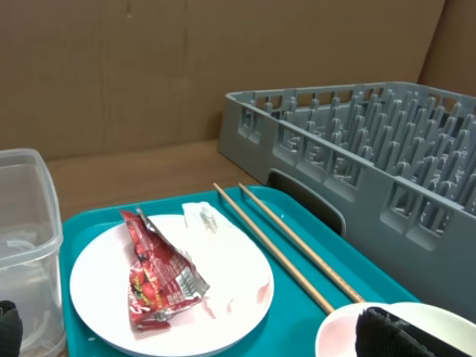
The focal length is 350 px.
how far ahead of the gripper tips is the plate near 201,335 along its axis 136 millimetres or so.
